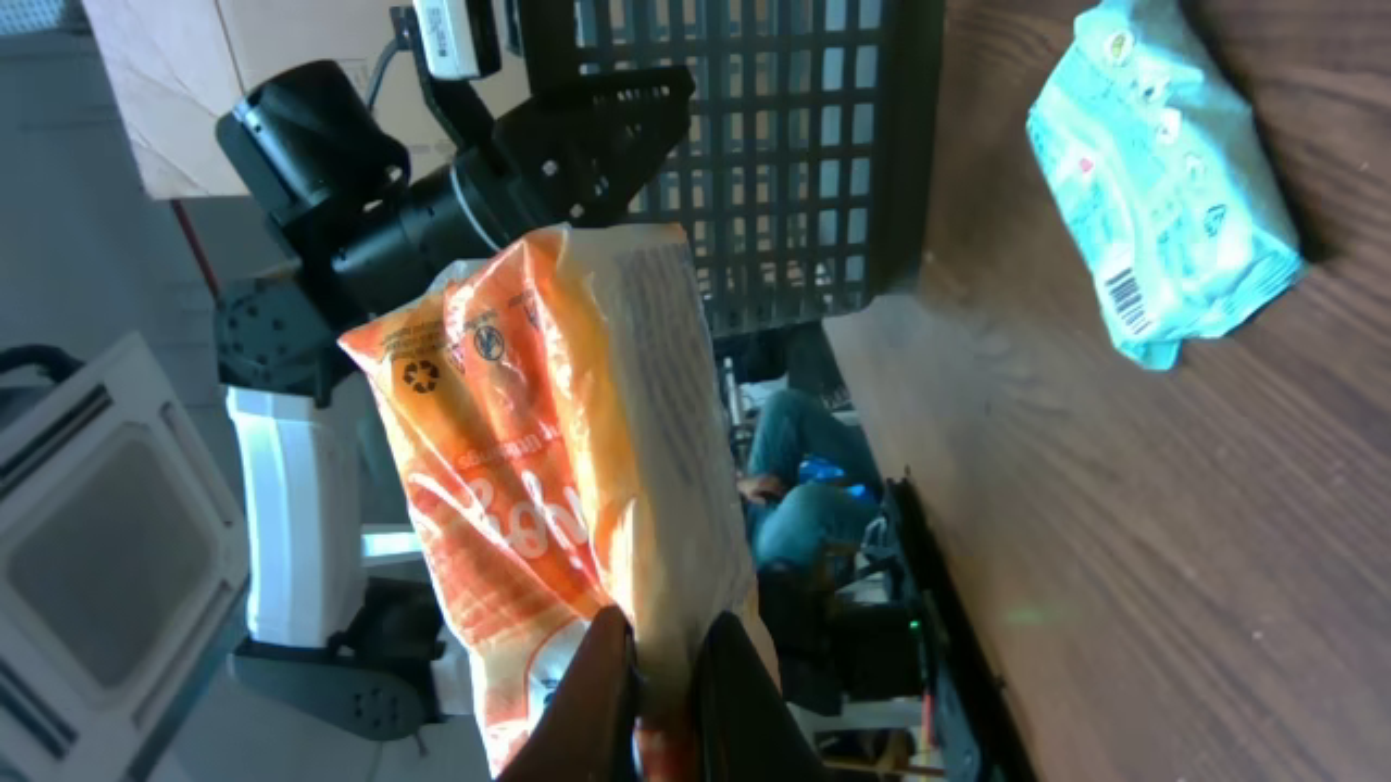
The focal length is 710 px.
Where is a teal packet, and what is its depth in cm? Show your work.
Position in the image: (1142, 129)
Endpoints: (1062, 215), (1255, 135)
Size in pixels = sqrt((1255 - 1062)**2 + (215 - 135)**2) = 209 px
True size ~ 7.4 cm
Depth = focal length * true size / size in pixels = 710 * 7.4 / 209 = 25.1 cm
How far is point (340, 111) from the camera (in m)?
0.345
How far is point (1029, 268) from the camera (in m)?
0.368
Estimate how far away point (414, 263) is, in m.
0.361
